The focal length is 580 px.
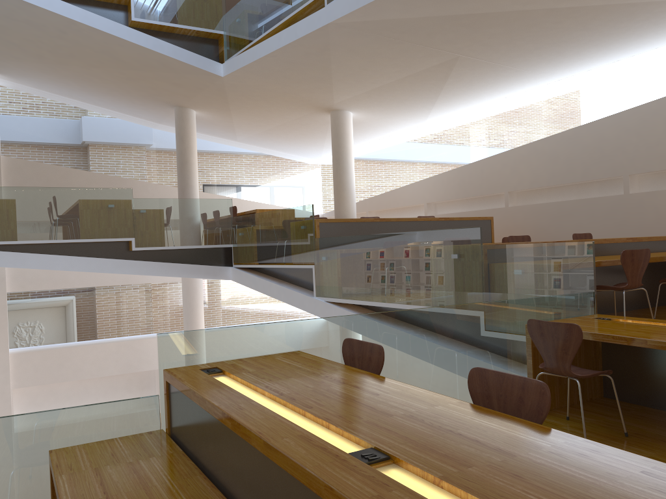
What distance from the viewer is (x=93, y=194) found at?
8631 mm

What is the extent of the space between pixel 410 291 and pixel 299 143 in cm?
876

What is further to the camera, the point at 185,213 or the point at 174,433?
the point at 185,213

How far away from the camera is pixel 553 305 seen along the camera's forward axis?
413 cm

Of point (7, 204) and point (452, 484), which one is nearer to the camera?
point (452, 484)

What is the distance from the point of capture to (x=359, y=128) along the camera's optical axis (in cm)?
1230

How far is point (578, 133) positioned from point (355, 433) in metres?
8.05

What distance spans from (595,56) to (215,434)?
25.2 ft

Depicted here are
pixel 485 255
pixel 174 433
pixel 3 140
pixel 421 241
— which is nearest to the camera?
pixel 174 433

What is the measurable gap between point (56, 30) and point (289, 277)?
535cm

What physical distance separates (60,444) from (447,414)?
6.36 ft

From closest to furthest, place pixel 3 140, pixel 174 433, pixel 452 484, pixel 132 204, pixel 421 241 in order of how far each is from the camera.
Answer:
pixel 452 484
pixel 174 433
pixel 421 241
pixel 132 204
pixel 3 140

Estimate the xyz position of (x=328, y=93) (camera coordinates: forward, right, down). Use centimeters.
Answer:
(1005, -7, -273)

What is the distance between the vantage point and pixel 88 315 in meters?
12.9

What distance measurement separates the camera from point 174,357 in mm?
3008

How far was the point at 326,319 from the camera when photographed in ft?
11.1

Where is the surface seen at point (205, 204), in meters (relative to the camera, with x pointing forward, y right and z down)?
(9.47, -2.10, -0.73)

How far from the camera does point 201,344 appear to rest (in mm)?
3067

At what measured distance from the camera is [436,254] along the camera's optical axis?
5695 millimetres

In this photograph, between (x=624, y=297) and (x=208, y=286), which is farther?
(x=208, y=286)

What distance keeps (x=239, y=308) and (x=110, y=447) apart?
12.1m

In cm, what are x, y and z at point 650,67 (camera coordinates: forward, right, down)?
(773, 426, -244)

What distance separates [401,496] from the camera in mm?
1312
